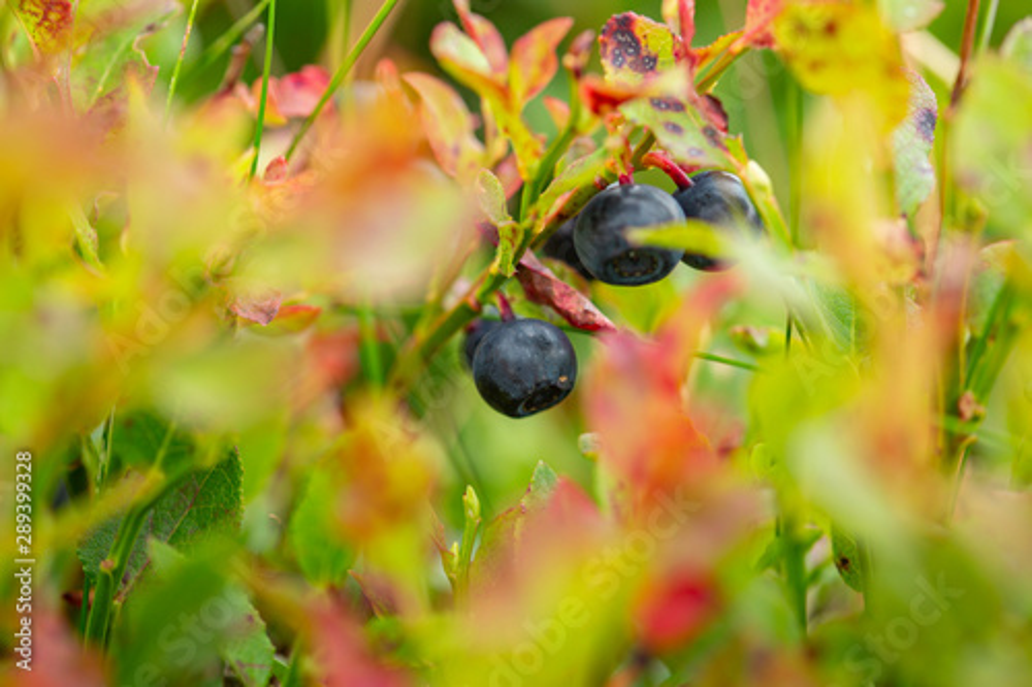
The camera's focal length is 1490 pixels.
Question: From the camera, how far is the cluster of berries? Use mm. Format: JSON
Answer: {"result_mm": 107}

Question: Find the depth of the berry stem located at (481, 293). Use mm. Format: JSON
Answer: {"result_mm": 112}

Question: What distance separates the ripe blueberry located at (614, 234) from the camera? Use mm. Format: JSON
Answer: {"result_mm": 104}

